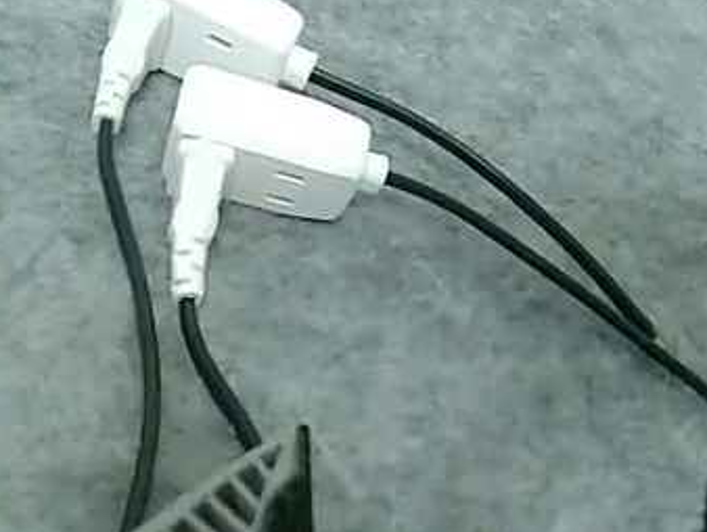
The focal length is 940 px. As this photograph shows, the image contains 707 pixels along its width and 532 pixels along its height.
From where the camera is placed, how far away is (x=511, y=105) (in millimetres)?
343

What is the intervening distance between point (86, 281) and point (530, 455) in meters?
0.119

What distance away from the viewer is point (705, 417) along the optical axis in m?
0.272

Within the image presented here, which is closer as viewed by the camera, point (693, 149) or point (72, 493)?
point (72, 493)

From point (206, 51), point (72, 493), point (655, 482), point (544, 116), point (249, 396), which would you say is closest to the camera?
point (72, 493)

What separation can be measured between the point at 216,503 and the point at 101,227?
148 millimetres

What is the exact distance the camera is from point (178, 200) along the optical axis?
0.241 m

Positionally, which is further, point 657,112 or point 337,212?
point 657,112

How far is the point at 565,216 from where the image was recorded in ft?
1.025

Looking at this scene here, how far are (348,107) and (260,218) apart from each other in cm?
6.4

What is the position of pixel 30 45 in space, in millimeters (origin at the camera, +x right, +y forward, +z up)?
(-92, 278, 63)

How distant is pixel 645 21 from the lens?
1.393 ft

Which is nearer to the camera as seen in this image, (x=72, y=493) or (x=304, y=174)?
(x=72, y=493)

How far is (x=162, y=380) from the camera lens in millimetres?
220

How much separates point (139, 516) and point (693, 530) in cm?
14.4

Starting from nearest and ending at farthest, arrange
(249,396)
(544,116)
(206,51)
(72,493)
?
(72,493) < (249,396) < (206,51) < (544,116)

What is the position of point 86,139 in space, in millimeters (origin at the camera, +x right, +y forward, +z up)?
(-72, 262, 34)

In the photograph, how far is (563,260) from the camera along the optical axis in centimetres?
29.6

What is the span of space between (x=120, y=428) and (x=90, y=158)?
0.272 ft

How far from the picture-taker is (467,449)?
0.236 metres

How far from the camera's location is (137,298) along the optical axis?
229 mm

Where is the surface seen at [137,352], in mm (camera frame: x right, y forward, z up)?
(-50, 223, -20)

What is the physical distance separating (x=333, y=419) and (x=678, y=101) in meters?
0.238
